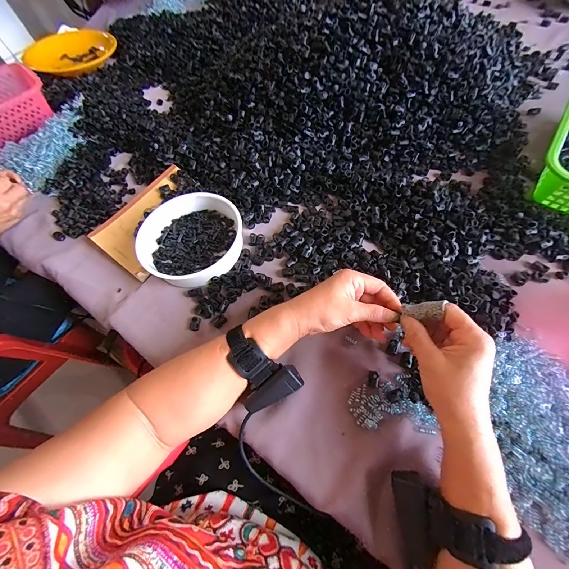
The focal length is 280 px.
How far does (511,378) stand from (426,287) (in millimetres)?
141

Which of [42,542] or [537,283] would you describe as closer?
[42,542]

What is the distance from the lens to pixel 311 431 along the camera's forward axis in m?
0.33

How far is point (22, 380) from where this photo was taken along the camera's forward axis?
0.60 m

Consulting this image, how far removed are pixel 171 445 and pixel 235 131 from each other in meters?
0.54

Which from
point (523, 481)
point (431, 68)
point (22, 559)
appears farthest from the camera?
point (431, 68)

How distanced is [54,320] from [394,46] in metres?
0.88

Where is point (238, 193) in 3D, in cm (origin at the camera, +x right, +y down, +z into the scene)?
(-8.0, -15.8, 48.0)

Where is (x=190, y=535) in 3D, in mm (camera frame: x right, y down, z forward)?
(-79, 210, 231)

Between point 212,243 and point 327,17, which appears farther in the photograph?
point 327,17

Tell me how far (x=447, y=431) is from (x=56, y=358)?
0.76 metres

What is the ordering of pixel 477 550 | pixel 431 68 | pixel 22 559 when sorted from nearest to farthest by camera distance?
pixel 22 559, pixel 477 550, pixel 431 68

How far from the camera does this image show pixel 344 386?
0.35 meters

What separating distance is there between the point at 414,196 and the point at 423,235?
0.223 ft

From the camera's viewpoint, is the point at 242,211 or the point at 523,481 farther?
the point at 242,211

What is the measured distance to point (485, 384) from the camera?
261 mm

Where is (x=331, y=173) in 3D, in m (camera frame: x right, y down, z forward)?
(0.084, -0.197, 0.491)

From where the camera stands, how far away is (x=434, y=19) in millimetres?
515

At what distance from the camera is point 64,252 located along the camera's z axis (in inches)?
19.62

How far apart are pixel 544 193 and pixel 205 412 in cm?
59.2

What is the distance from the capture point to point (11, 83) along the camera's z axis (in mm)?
680

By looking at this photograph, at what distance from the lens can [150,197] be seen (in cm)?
51.7

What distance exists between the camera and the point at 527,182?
470mm
